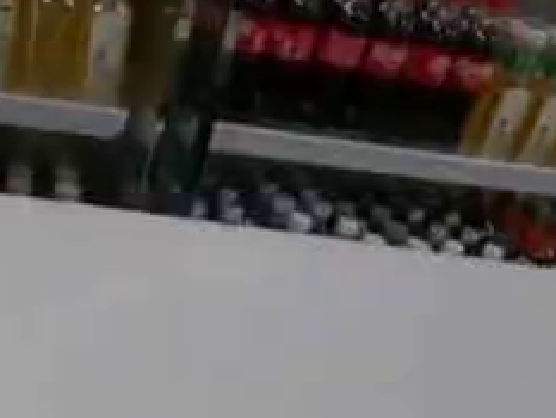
the spot at (375, 177)/the spot at (79, 156) closer to camera: the spot at (79, 156)
sensor-to-spot at (306, 144) distance: 1.2 metres
camera-nearest of the spot at (27, 287) and the spot at (421, 209): the spot at (27, 287)
the spot at (421, 209) to the spot at (442, 134) dist: 0.2 metres
camera-to-spot at (442, 134) distance: 1.3 metres
dist the spot at (306, 144) to the spot at (466, 161): 0.3 metres
distance from camera to the spot at (466, 161): 1.3 metres
